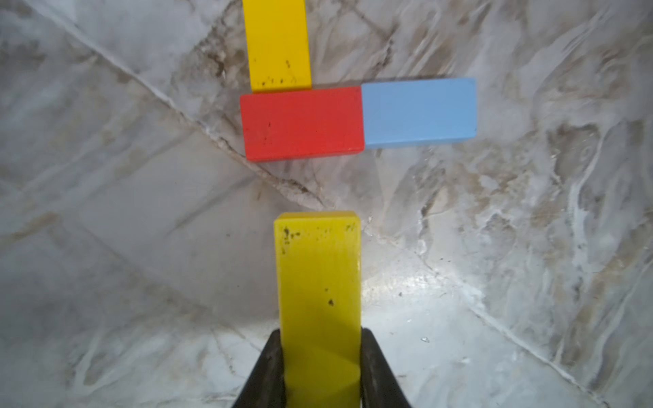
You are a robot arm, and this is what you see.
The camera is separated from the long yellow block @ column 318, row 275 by 76 mm.
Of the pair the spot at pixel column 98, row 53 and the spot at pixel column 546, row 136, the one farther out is the spot at pixel column 546, row 136.
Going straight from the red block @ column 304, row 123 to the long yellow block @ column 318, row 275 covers 68 mm.
